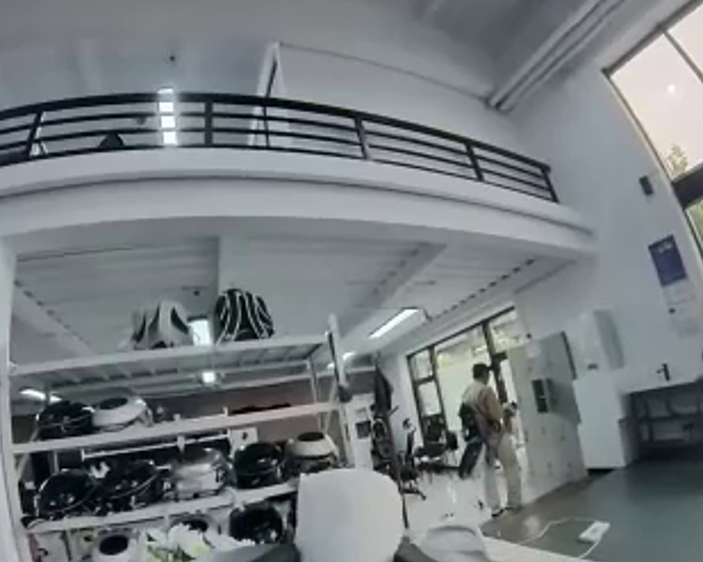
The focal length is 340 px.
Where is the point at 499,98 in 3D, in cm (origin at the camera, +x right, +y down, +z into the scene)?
(182.6, -239.3, 418.0)

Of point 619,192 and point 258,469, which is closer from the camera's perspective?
point 258,469

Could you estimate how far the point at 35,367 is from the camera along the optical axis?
4.626ft

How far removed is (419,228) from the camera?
2.559 m

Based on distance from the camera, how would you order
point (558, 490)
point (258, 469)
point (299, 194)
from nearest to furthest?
point (258, 469) < point (299, 194) < point (558, 490)

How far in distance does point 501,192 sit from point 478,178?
518 mm

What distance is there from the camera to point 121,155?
1872 mm

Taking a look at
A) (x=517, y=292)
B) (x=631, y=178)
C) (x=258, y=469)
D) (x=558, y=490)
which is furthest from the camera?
(x=517, y=292)

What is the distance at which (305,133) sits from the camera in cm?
291.5

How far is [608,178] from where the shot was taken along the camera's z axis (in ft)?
10.800

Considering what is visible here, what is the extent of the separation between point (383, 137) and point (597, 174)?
2387 mm

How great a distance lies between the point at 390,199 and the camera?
2.519 meters

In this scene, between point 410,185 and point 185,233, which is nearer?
point 185,233

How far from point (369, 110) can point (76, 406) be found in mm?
3466

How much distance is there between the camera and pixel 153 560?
28.3 centimetres

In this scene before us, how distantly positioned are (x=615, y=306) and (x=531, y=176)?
1742mm

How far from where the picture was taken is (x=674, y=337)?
2.526m

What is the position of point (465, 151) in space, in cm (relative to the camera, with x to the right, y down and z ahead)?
(116.2, -138.9, 356.6)

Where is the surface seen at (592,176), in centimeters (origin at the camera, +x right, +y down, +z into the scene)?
(263.6, -129.8, 346.4)

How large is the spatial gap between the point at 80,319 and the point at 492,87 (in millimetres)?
5545

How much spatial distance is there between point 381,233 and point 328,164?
0.591 m

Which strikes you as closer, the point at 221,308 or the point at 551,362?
the point at 221,308

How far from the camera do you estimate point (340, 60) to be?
3660 mm
